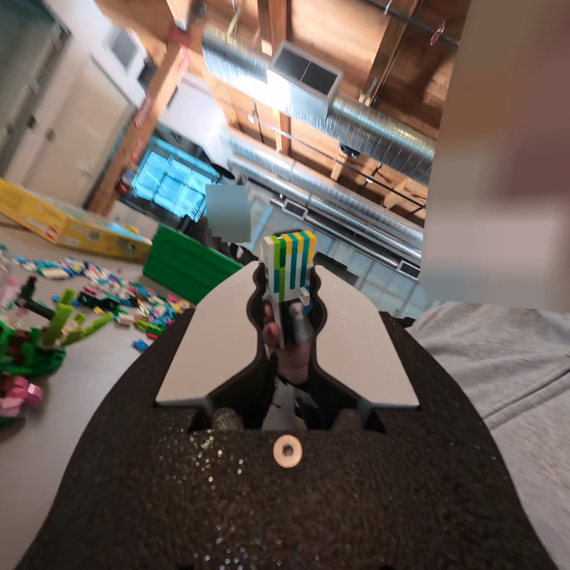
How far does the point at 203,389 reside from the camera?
6.5 centimetres

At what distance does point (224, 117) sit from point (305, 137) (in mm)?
1694

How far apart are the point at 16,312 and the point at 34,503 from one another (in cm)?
13.7

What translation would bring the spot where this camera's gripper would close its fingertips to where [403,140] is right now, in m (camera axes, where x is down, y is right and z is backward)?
(-1.466, 1.208, -2.293)

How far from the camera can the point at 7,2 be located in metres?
2.980

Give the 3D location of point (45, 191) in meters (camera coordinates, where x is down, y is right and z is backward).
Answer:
(-1.454, -3.716, -3.712)

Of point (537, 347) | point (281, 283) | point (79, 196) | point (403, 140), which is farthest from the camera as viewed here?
point (79, 196)

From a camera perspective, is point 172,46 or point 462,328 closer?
point 462,328

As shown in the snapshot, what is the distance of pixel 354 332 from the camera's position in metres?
0.084

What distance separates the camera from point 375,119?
7.992 ft

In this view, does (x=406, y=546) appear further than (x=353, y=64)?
No

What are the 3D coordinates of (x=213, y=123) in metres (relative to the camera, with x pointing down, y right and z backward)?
(-3.105, -1.366, -4.594)

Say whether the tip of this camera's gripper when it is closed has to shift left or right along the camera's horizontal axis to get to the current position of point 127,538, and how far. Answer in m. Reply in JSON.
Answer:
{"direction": "left", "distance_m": 0.026}

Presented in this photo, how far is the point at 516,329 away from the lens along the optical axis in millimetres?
223

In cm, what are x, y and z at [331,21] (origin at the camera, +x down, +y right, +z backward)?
(-269.6, 47.2, -244.4)

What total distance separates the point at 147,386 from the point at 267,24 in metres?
3.588

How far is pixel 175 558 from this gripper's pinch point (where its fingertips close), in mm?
120

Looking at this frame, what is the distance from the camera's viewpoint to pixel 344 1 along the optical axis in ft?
7.328

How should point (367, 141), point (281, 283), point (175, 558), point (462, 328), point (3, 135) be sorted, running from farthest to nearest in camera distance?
point (3, 135) > point (367, 141) > point (462, 328) > point (281, 283) > point (175, 558)

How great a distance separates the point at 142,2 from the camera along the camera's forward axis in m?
3.093

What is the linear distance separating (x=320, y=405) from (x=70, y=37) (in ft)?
17.046

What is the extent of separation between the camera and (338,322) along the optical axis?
0.287 ft

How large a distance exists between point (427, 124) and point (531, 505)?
3952 mm

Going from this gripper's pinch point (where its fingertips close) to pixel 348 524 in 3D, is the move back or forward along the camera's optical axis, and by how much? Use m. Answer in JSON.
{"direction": "back", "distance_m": 0.103}

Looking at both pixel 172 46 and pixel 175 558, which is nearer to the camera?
pixel 175 558

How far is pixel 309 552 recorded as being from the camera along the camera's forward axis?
3.8 cm

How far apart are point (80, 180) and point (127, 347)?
5439 millimetres
